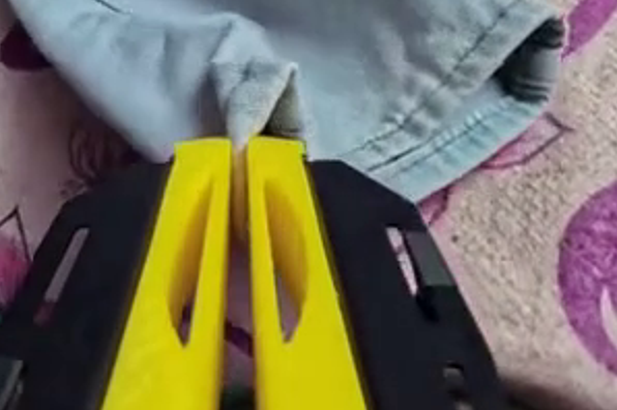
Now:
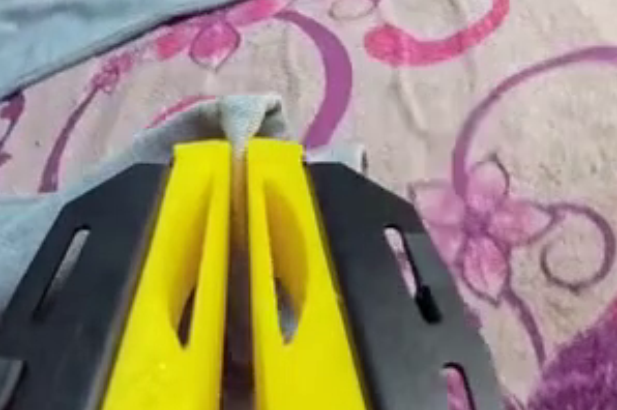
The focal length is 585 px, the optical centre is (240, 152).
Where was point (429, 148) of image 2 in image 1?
out of view
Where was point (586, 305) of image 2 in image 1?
out of view
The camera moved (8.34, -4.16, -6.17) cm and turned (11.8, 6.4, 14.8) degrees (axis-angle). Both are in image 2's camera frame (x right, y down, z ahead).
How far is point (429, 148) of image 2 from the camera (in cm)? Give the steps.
Same point in image 1: out of view, so can't triangulate
Depth ≈ 30.3 cm
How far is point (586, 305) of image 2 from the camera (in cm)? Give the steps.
Same point in image 1: out of view, so can't triangulate
Depth ≈ 22.7 cm
